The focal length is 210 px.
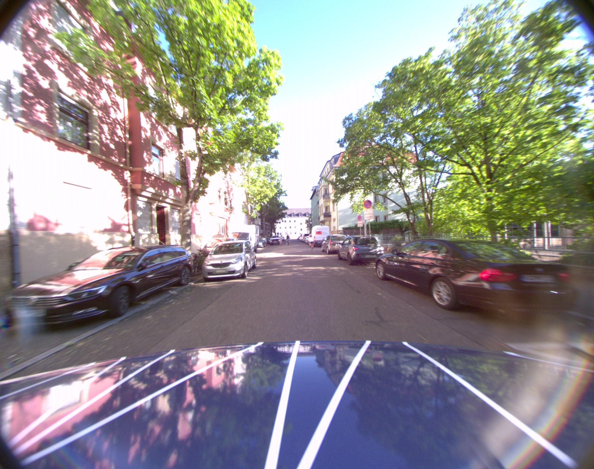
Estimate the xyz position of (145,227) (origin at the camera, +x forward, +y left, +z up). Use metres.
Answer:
(11.29, 8.26, 0.49)

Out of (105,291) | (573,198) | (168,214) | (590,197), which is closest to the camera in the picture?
(105,291)

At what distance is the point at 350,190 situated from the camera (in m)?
15.3

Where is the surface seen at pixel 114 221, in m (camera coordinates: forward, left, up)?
(9.15, 8.06, 0.66)

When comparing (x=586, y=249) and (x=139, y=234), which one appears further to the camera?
(x=139, y=234)

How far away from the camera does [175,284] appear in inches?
288

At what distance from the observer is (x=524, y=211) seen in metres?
6.63

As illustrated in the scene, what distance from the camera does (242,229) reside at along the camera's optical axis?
1953 centimetres

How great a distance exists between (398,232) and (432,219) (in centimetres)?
1728

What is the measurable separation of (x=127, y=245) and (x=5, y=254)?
164 inches

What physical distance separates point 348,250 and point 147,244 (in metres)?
10.5

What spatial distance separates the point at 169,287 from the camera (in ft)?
21.1

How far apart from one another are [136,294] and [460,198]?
36.6 ft

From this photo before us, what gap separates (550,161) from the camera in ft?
24.4

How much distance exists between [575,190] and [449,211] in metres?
4.33

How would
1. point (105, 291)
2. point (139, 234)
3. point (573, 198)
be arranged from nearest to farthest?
point (105, 291), point (573, 198), point (139, 234)

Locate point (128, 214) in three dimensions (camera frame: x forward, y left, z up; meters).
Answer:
(9.80, 7.97, 1.06)

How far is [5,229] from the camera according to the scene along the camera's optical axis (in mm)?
5639

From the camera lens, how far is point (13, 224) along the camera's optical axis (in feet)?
19.0

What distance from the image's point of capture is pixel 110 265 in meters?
6.07

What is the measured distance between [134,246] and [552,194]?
15.6m

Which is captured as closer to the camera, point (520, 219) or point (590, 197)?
point (590, 197)
